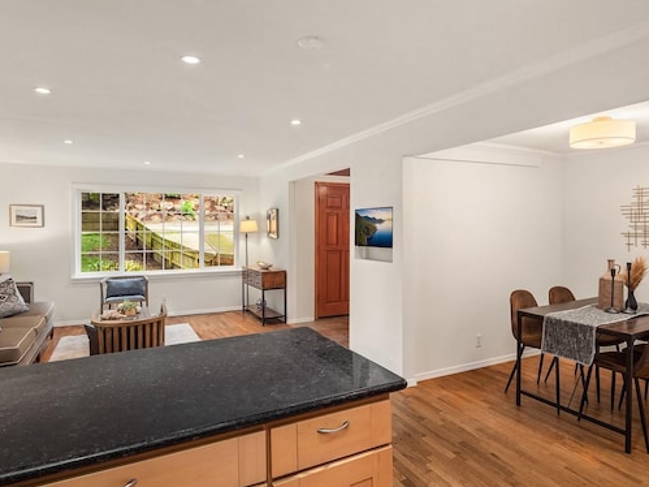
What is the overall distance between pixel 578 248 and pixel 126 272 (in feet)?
21.6

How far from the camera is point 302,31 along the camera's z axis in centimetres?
203

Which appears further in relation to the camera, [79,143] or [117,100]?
[79,143]

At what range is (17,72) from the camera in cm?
258

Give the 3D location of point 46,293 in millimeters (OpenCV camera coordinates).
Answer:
(-4198, 753, 6226)

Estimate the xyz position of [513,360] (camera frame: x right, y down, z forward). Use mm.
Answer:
(2139, 1317, 4620)

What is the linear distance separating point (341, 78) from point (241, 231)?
4.81m

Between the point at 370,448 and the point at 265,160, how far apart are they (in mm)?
4981

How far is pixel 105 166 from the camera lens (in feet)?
20.8

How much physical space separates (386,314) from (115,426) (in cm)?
310

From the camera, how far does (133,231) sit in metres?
6.86

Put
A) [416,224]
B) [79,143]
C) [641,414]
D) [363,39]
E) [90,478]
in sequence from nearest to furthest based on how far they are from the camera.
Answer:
[90,478]
[363,39]
[641,414]
[416,224]
[79,143]

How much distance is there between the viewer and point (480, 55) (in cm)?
228

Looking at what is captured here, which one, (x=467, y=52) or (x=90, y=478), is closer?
(x=90, y=478)

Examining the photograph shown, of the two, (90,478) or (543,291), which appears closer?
(90,478)

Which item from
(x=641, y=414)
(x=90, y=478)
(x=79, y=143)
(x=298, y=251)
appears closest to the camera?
(x=90, y=478)

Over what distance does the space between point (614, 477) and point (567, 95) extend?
2270mm

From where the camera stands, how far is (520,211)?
463 centimetres

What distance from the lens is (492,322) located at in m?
4.47

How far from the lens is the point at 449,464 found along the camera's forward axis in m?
2.59

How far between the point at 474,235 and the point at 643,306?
1.58 meters

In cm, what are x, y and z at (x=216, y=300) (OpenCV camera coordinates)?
(-191, 100, 727)

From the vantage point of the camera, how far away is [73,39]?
2138mm
